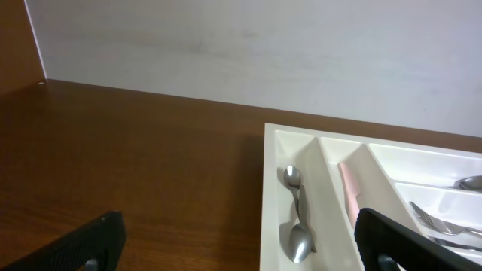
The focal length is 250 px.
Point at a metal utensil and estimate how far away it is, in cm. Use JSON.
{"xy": [300, 234], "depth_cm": 27.6}
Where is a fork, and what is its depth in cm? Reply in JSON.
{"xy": [444, 226], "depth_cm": 32.7}
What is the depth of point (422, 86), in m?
0.55
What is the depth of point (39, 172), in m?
0.34
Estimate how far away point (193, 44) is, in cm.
56.2
